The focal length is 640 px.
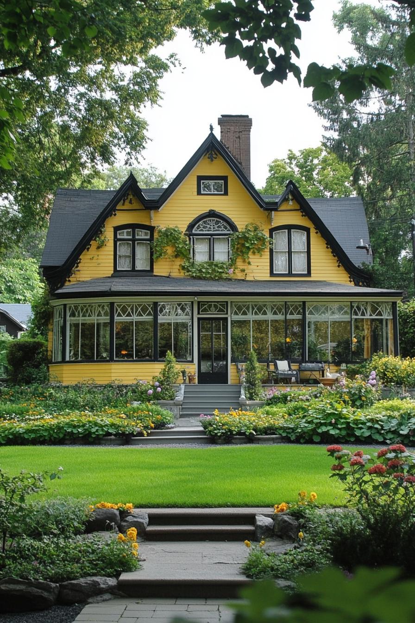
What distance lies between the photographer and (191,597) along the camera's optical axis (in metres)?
5.65

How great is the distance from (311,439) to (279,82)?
30.4 ft

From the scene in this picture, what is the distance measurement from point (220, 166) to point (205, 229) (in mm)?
2550

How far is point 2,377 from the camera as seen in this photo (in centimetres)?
3134

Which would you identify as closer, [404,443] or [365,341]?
[404,443]

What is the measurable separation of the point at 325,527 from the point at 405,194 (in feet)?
106

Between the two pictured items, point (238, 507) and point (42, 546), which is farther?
point (238, 507)

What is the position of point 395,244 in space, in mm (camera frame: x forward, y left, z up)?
(35375, -10350, 3704)

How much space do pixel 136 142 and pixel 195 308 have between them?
6.90 meters

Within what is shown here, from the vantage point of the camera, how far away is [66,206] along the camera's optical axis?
27.3 m

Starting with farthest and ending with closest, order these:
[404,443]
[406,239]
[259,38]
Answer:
[406,239] > [404,443] > [259,38]

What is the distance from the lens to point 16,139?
757cm

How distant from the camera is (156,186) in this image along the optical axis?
208ft

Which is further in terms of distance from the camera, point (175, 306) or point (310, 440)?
point (175, 306)

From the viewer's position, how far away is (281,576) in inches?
221

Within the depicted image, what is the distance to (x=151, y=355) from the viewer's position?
22.6 meters

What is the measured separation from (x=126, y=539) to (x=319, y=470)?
160 inches

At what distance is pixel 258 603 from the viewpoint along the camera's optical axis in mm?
623

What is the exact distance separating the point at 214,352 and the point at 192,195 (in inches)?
245

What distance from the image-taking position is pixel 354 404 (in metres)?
15.8

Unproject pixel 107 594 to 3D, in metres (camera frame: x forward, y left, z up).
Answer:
(5.61, 0.87, -2.47)

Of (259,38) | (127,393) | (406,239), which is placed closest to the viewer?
(259,38)

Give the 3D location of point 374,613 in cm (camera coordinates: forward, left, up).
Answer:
(59, -15, -28)
